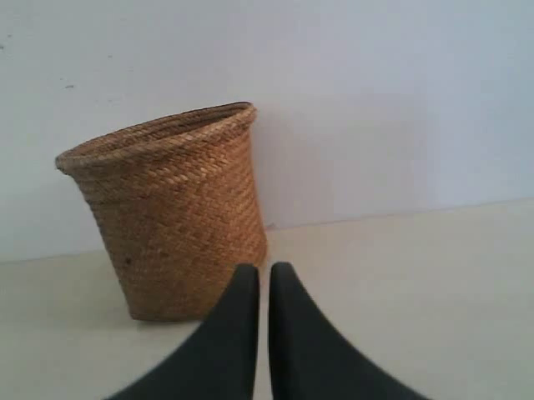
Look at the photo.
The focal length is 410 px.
Range to the wicker basket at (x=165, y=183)? Measure in m.
0.447
Could you tell me how far to the left or right the wicker basket is from the fingers? Measure in m.
0.104 left
